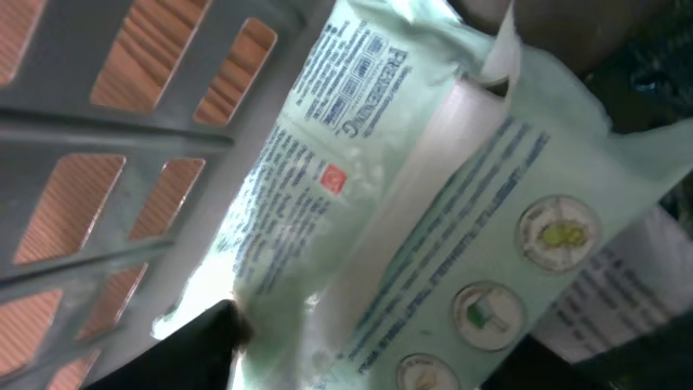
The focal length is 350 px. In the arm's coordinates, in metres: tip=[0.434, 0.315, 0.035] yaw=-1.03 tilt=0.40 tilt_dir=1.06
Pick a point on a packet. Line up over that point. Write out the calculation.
Packet: pixel (376, 317)
Going straight down, the gripper lands at: (346, 320)
Error right in the image ~ 0.011 m
Error up in the image ~ 0.011 m
Image right, in the arm's axes = (cos(yaw), sin(yaw)) = (cos(-1.03), sin(-1.03)) = (0.515, -0.857)
Image up, in the arm's axes = (-sin(yaw), cos(yaw)) = (0.857, 0.515)
Move = error right * image right + error up * image up = 0.011 * (0.515, -0.857) + 0.011 * (0.857, 0.515) = (0.015, -0.004) m
New position = tip + move = (0.434, 0.315) + (0.015, -0.004) = (0.449, 0.311) m
Length of the move = sqrt(0.015**2 + (-0.004)**2) = 0.016 m
Already lined up (within 0.02 m)? 0.016 < 0.02, so yes
